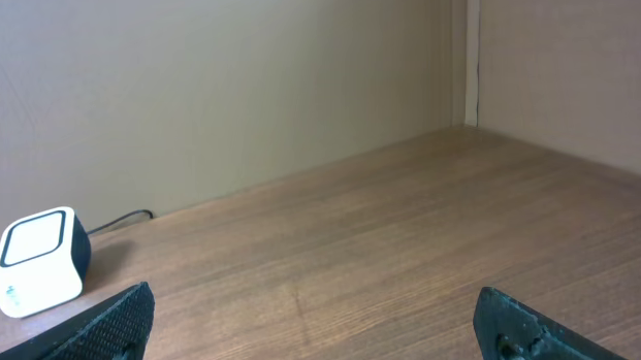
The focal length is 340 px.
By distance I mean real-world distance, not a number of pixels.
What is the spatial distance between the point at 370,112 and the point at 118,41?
1.434 ft

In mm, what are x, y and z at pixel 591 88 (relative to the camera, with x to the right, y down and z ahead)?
(395, -134, 490)

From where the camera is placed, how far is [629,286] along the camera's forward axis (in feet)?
0.99

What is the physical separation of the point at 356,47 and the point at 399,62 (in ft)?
0.31

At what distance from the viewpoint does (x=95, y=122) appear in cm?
51.2

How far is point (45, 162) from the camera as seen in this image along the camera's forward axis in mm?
511

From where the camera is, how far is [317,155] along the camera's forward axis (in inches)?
25.76

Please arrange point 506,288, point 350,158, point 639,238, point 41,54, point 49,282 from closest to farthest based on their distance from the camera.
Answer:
point 506,288
point 639,238
point 49,282
point 41,54
point 350,158

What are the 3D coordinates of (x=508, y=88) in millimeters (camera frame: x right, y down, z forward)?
(345, -169, 618)

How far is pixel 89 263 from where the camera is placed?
0.48m

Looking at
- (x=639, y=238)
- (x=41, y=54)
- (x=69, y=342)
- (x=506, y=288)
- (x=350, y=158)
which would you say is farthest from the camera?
(x=350, y=158)

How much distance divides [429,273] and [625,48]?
1.317ft

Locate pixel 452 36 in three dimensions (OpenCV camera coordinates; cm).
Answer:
(25.8, -28.0, 65.4)

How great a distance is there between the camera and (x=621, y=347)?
0.839 ft

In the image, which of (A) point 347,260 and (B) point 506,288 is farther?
(A) point 347,260

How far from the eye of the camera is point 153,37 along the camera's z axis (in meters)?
0.49

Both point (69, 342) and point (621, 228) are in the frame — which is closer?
point (69, 342)

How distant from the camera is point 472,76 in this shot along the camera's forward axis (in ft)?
2.25

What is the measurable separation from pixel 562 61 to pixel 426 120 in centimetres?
24.6

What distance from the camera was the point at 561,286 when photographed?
313mm

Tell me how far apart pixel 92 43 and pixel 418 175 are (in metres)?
0.53

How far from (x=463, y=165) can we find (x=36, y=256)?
0.63 metres

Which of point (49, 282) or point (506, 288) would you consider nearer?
point (506, 288)
